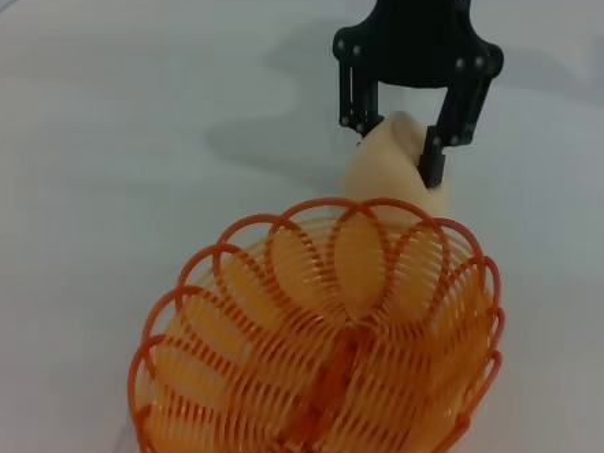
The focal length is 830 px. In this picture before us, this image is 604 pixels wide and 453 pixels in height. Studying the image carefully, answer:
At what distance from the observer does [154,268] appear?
42.5 cm

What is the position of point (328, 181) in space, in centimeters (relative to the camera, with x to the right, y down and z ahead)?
(1.5, -2.6, 48.7)

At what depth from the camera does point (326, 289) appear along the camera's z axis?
37.8 cm

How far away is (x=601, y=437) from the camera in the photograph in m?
0.337

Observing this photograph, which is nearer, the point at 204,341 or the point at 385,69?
the point at 204,341

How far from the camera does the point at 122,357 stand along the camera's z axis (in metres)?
0.375

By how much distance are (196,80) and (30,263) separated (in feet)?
0.694

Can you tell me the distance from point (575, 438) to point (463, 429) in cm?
8.8

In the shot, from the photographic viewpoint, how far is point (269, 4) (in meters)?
0.692

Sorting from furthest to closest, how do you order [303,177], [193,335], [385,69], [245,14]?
[245,14] → [303,177] → [385,69] → [193,335]

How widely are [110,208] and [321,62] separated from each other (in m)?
0.216

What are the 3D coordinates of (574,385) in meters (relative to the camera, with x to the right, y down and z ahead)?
(0.117, 0.068, 0.360)

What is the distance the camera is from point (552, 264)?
16.68 inches

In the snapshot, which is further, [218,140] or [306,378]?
[218,140]

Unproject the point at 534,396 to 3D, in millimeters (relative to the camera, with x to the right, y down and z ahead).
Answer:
(99, 72, 355)

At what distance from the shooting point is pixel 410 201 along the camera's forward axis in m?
0.426

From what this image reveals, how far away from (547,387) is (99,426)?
19.0 centimetres

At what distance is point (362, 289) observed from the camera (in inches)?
14.92

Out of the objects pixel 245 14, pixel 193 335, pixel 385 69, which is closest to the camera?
pixel 193 335

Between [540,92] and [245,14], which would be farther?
[245,14]

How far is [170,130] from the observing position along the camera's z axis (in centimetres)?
53.5

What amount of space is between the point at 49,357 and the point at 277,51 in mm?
326

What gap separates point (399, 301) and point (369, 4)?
0.381m
